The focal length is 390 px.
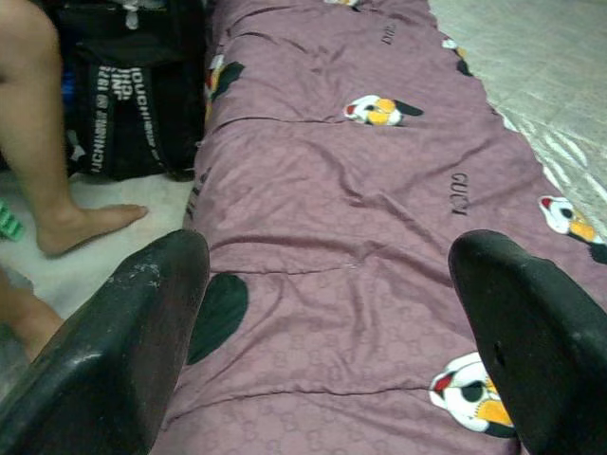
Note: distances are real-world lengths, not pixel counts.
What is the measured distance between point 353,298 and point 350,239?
72 mm

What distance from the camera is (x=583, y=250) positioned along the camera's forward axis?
0.484 m

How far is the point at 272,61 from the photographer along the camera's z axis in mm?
731

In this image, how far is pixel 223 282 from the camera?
1.403 ft

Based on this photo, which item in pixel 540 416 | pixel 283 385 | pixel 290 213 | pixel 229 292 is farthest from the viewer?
pixel 290 213

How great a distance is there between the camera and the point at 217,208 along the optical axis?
1.627ft

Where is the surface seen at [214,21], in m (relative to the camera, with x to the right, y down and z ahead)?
(-0.231, -0.520, 0.968)

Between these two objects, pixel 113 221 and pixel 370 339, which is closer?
pixel 370 339

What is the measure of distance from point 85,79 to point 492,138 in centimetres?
88.0

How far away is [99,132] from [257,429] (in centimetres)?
86.6

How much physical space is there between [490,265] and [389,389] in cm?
29.6

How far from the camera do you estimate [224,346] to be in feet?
1.218

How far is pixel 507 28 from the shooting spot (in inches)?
41.27

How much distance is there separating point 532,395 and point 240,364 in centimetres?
32.1

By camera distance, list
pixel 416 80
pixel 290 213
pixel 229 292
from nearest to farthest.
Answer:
pixel 229 292 → pixel 290 213 → pixel 416 80

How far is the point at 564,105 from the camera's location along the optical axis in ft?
2.582

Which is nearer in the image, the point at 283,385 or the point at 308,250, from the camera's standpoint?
the point at 283,385

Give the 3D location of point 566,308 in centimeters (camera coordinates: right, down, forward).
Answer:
(4.2, 1.3, 6.2)

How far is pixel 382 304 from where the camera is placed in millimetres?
398

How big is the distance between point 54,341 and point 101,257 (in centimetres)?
95.6

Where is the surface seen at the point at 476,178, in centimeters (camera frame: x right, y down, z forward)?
(24.7, -6.9, 55.5)

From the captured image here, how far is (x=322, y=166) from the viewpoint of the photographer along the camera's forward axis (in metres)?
0.542

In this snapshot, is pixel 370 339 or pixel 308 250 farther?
pixel 308 250
